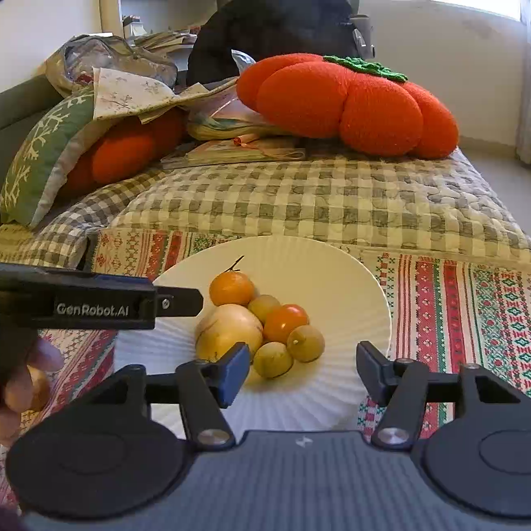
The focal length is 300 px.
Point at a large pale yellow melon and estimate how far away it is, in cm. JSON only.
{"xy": [229, 331], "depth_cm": 21.0}
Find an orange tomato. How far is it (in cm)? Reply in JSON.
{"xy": [285, 322], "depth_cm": 22.5}
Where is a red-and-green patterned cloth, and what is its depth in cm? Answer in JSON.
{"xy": [509, 326], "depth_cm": 23.5}
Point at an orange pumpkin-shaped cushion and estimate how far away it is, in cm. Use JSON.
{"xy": [354, 106], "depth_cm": 33.9}
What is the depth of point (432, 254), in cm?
29.0
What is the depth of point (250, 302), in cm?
24.5
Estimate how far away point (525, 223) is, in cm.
107.5
